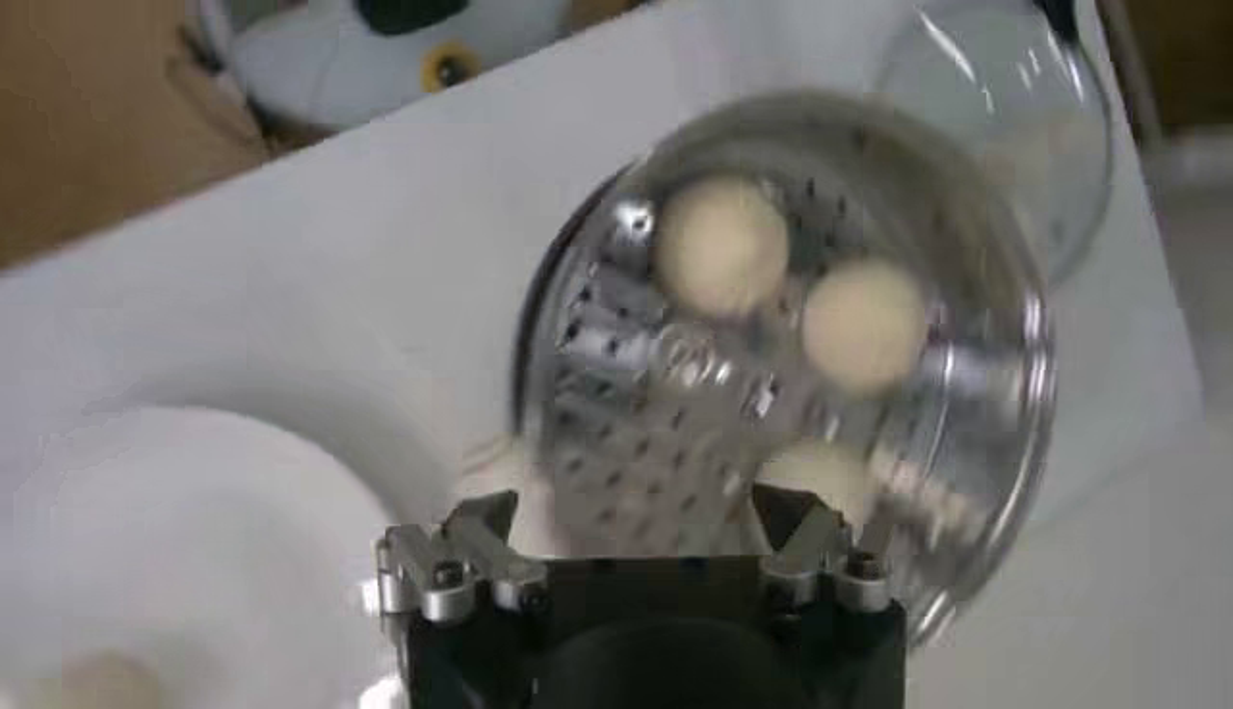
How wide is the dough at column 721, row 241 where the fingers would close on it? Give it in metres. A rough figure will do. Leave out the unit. 0.07
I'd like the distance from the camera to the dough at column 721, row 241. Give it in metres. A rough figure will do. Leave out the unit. 0.32
